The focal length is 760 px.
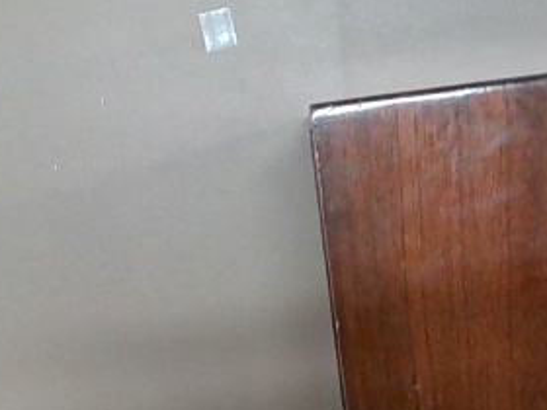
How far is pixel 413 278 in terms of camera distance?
0.387 m

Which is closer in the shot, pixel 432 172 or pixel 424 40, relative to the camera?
pixel 432 172

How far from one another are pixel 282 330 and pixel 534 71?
27.9 centimetres

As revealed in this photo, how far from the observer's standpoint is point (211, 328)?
0.604 metres

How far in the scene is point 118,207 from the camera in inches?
23.60

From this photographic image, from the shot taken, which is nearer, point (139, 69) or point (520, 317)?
point (520, 317)

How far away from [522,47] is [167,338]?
357 millimetres

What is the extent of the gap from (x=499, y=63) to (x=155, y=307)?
328 mm

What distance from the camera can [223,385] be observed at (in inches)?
23.91

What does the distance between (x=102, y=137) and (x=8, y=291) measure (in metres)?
0.148

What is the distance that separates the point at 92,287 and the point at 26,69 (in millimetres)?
180

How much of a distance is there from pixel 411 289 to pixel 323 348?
0.752 ft

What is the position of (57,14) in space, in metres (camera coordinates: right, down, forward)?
(-0.167, -0.147, 0.589)

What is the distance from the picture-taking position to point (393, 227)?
1.265ft

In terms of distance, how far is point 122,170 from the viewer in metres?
0.597

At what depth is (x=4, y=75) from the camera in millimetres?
593

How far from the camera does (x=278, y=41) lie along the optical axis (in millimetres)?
587

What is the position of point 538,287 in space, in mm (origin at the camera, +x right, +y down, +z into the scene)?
(135, 43, 386)

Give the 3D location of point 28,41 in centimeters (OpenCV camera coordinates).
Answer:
(-19.1, -12.6, 59.1)

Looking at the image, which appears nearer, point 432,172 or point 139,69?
point 432,172

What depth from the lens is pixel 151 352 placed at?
1.992ft
